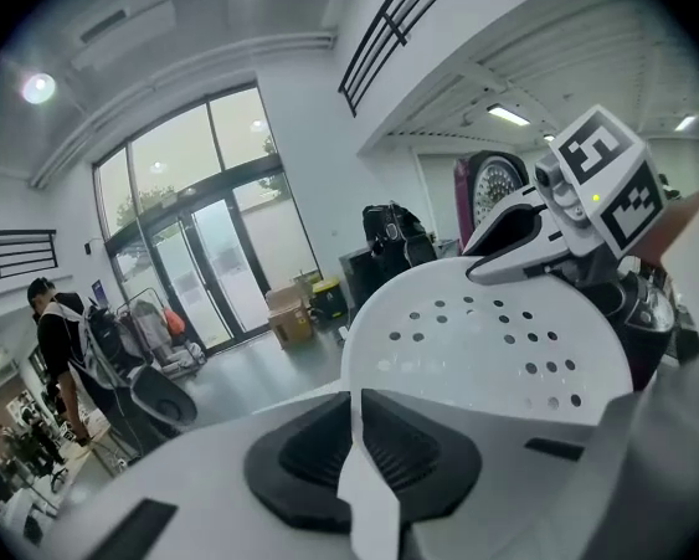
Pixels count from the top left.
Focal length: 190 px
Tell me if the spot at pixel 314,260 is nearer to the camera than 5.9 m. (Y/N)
Y

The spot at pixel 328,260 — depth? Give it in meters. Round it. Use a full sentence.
The depth of the spot at pixel 328,260 is 3.05 m.

